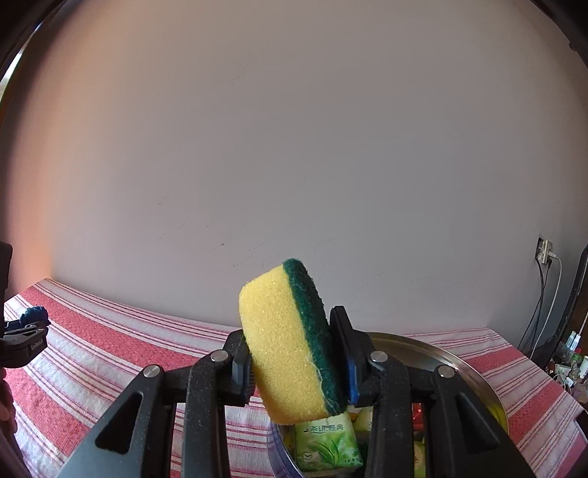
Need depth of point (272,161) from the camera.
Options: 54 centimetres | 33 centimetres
33 centimetres
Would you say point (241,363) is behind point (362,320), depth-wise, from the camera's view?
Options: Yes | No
No
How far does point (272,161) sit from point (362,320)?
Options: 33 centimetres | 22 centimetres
33 centimetres
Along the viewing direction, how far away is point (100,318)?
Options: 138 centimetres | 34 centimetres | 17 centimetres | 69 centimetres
34 centimetres
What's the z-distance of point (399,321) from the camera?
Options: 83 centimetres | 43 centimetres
43 centimetres
